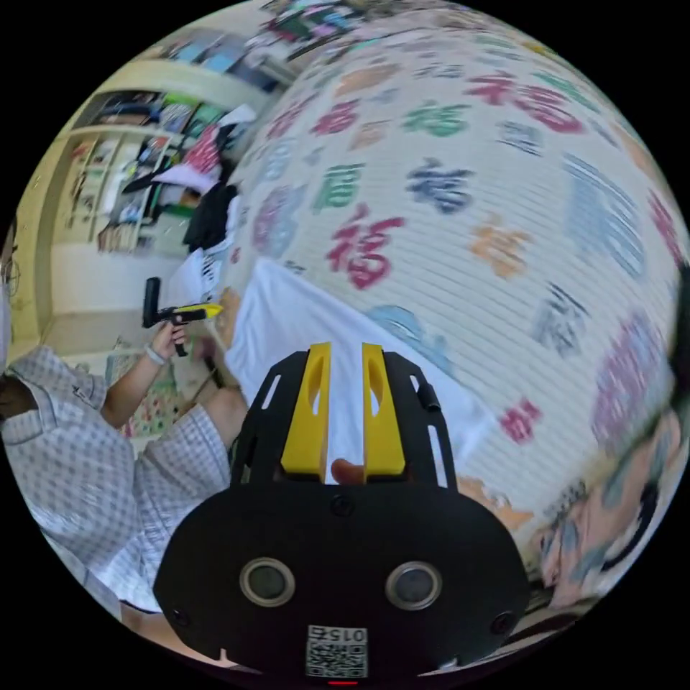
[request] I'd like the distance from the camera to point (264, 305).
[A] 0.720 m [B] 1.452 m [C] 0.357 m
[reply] [C] 0.357 m
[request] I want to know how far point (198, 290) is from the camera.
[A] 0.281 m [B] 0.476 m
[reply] [B] 0.476 m
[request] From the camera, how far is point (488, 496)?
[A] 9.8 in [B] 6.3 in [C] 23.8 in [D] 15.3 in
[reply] [B] 6.3 in
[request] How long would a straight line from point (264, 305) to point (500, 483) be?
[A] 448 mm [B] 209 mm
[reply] [A] 448 mm
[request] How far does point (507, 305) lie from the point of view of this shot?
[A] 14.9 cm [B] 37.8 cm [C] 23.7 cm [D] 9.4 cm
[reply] [A] 14.9 cm
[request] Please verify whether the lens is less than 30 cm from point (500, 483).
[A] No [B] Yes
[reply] [B] Yes
